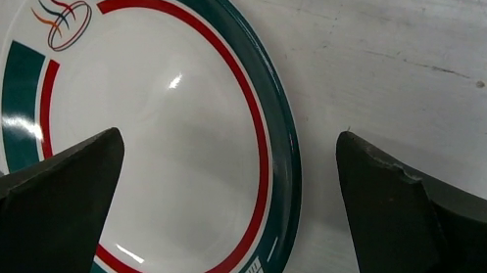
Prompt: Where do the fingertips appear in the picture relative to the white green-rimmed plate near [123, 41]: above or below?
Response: below

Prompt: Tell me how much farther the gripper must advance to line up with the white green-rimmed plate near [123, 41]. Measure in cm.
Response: around 7.1 centimeters

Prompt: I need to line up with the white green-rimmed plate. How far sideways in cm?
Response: left: 5.9 centimeters

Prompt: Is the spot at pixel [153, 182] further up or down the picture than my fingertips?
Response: down

